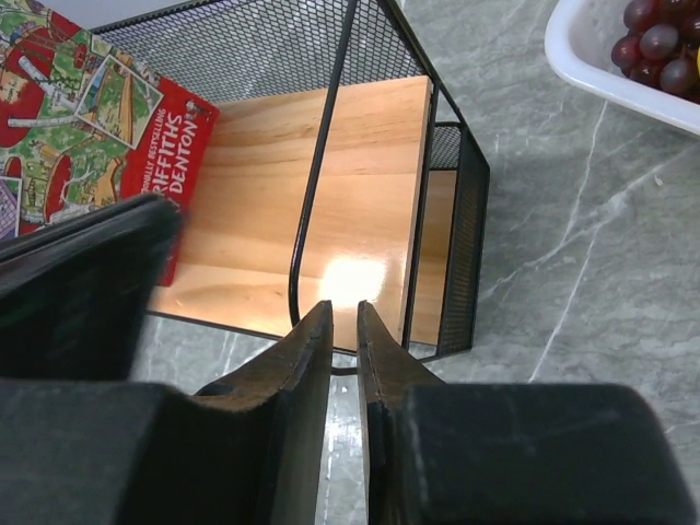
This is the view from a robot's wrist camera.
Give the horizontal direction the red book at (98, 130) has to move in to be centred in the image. Right
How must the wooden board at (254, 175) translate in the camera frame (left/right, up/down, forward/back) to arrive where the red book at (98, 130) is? Left by 0.078 metres, up by 0.018 metres, back by 0.039 metres
